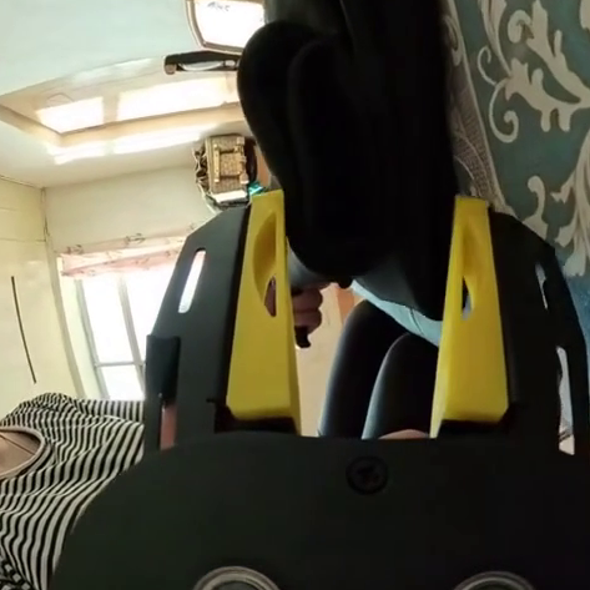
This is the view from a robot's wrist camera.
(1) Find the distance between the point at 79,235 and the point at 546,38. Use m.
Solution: 4.613m.
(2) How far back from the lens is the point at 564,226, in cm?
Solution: 11.0cm.
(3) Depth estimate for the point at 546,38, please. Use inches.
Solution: 3.4in.
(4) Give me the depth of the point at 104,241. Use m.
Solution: 3.833m.
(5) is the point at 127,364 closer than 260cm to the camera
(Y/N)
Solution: N.
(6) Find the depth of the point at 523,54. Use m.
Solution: 0.103m.
